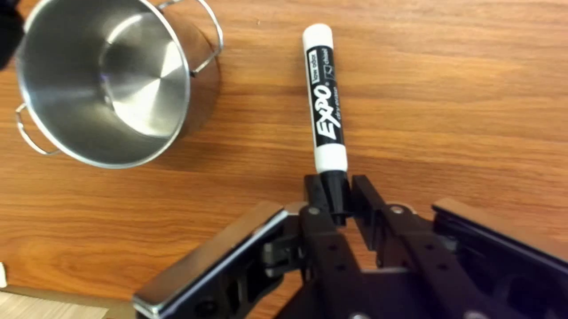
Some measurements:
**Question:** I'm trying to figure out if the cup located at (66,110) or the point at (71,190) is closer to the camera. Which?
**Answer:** The cup located at (66,110).

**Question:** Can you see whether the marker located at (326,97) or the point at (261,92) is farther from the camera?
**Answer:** The point at (261,92).

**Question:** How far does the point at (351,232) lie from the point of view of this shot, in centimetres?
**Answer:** Approximately 25.4 cm.

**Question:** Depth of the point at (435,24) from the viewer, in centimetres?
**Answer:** Approximately 20.9 cm.

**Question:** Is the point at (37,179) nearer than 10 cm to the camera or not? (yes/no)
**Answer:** No.

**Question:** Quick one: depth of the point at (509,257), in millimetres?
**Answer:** Approximately 102 mm.

